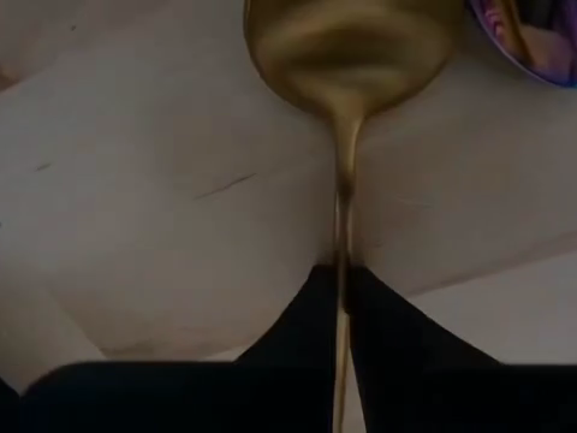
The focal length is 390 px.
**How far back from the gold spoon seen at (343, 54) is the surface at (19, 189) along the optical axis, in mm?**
~24 millimetres.

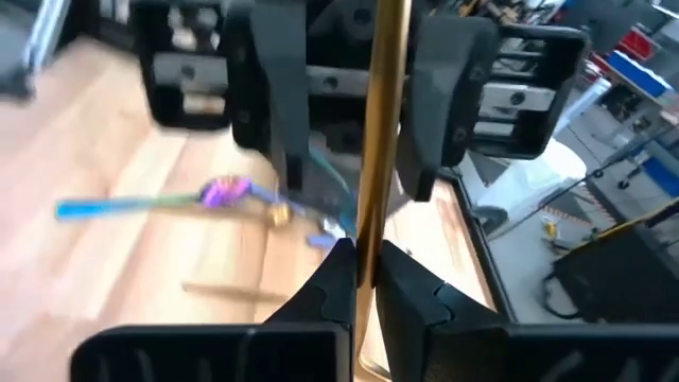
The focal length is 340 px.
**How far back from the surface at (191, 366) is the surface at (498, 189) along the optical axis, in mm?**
~2455 millimetres.

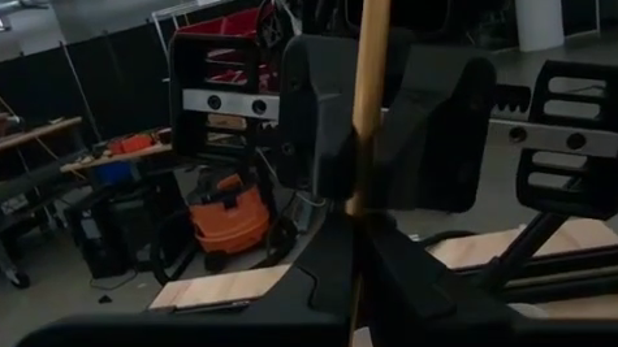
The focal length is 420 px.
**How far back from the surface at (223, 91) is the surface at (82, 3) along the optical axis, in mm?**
~4271 millimetres.

